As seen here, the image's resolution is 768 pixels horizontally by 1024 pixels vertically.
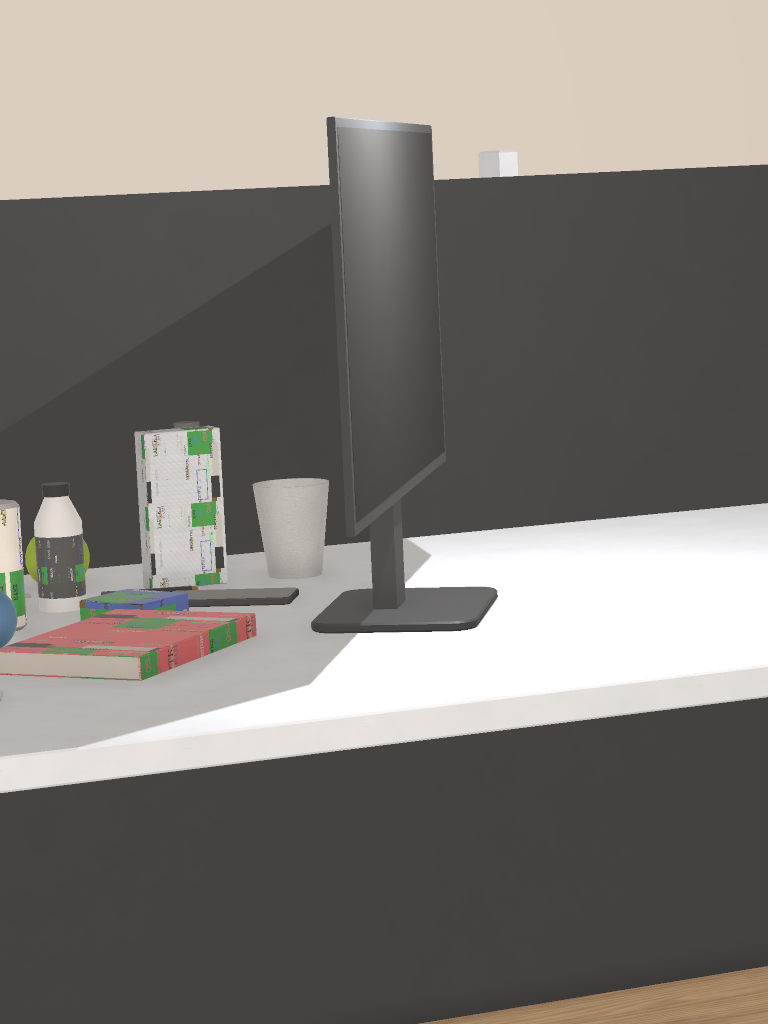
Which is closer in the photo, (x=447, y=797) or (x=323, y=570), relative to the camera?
(x=323, y=570)

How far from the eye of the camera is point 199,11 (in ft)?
17.992

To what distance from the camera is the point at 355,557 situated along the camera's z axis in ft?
10.227

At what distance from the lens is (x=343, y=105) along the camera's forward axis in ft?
18.141

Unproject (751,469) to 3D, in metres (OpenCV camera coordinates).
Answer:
(0.509, -0.059, 3.597)

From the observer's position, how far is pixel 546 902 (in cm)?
355.6

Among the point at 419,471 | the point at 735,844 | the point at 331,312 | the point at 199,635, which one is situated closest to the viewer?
the point at 199,635

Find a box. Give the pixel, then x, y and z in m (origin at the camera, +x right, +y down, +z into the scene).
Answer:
[181, 507], at (-0.228, -0.005, 2.930)

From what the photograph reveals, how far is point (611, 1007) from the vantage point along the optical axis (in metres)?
3.538

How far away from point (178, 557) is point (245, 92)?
2744 mm

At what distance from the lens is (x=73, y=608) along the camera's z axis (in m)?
2.814

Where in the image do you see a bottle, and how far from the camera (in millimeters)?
(59,551), 2802 millimeters

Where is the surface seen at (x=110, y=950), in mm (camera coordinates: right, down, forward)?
(-352, 565, 3345)

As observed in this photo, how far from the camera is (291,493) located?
9.663ft

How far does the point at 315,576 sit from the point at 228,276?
509 mm

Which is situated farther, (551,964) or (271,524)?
(551,964)

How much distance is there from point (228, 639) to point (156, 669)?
0.145 metres

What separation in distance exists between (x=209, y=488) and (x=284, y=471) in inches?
16.72

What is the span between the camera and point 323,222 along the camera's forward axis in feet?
10.967
